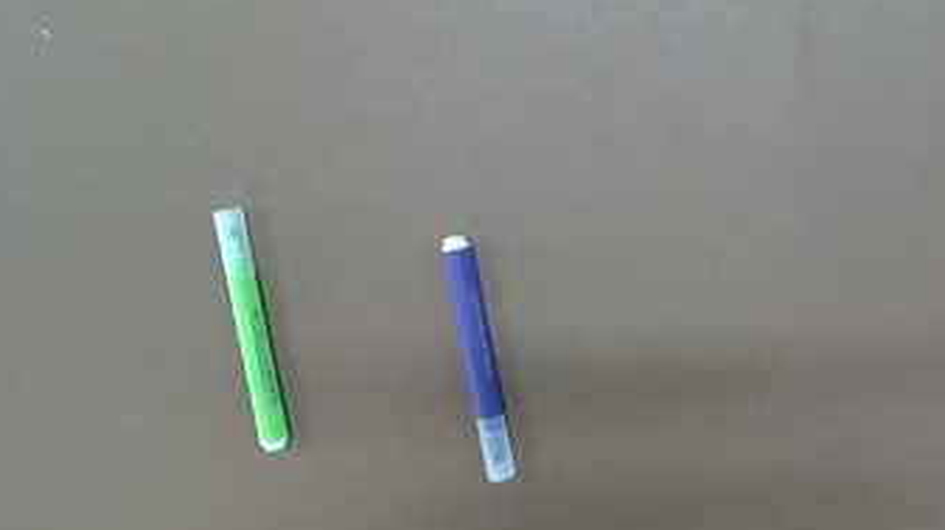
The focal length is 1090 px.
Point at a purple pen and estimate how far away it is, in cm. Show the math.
Pixel: (475, 354)
Opposite edges: (455, 238), (504, 479)
Size in the image = √((504 - 455)² + (479 - 238)²) = 246 px
True size ≈ 13.3 cm
Depth = focal length · true size / size in the image = 1090 · 13.3 / 246 = 58.9 cm
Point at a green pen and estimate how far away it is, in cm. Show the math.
Pixel: (250, 329)
Opposite edges: (228, 208), (277, 450)
Size in the image = √((277 - 228)² + (450 - 208)²) = 247 px
True size ≈ 13.3 cm
Depth = focal length · true size / size in the image = 1090 · 13.3 / 247 = 58.7 cm
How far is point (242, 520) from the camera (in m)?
0.607
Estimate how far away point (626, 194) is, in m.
0.561
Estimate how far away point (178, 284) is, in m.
0.584
